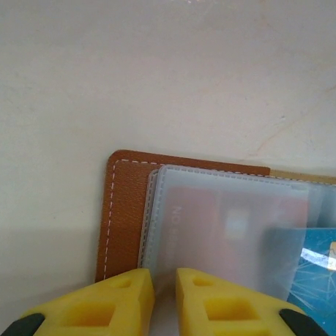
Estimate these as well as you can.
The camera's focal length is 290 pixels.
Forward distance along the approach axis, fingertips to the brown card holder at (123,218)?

About 0.3 inches

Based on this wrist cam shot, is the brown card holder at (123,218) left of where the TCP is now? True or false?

True

